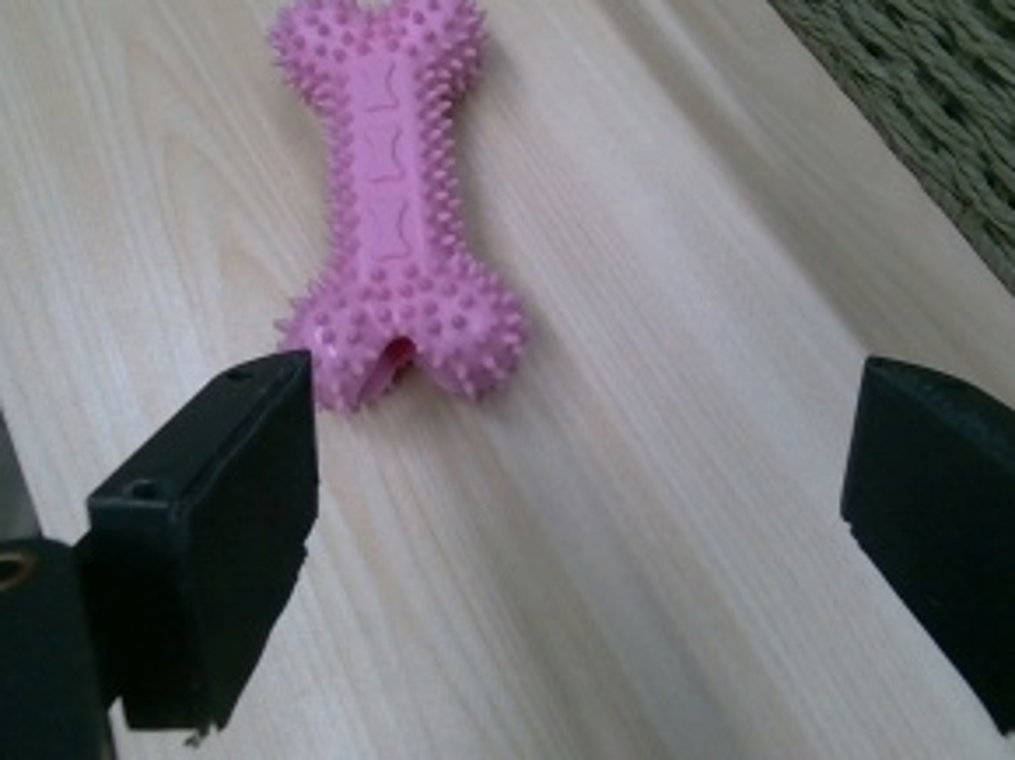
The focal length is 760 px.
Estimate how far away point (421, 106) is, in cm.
19.1
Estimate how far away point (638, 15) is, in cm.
22.8
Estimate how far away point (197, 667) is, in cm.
6.9
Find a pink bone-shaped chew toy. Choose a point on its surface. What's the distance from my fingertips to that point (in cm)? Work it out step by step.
Where the fingertips would meet: at (566, 383), depth ≈ 11.2 cm
Pink bone-shaped chew toy: at (407, 302), depth ≈ 17.1 cm
Ahead = object depth − fingertip depth = 17.1 − 11.2 = 5.9 cm
Right of the fingertips ≈ -3.1 cm
Down from the fingertips ≈ -1.5 cm
Distance = √(ahead² + right² + down²) = √(5.9² + (-3.1)² + (-1.5)²) = 6.8 cm
